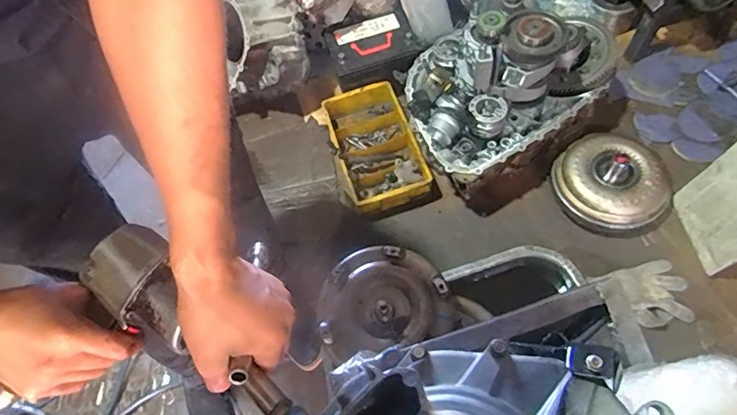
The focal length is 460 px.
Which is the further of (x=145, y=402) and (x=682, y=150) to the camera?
(x=682, y=150)

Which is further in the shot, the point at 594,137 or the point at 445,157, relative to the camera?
the point at 594,137

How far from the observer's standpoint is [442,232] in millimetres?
1109

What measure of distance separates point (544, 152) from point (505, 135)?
196 millimetres

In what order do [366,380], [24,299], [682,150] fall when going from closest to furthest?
[366,380] → [24,299] → [682,150]

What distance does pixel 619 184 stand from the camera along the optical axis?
1069 mm

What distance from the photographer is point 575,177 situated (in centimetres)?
108.3

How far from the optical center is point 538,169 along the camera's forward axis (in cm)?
123.0

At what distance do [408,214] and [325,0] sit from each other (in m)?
0.607

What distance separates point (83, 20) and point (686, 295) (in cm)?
118.5

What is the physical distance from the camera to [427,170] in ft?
3.767

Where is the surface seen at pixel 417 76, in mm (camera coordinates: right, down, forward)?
(124, -330, 1156)

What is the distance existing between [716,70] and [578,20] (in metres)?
0.527

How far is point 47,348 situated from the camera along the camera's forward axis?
1.230 ft

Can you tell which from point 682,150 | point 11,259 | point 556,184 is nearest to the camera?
point 11,259

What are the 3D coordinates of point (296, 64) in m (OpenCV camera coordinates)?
(-0.189, -0.378, 1.211)

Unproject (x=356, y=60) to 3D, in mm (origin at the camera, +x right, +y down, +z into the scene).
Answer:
(-33, -403, 1256)

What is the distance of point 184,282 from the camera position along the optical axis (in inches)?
13.55

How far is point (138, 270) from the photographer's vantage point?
1.335ft

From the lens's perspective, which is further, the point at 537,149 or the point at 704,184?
the point at 537,149

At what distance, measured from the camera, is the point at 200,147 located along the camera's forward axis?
331 millimetres

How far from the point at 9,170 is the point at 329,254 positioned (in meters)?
0.744

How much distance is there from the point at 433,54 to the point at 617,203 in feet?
1.847
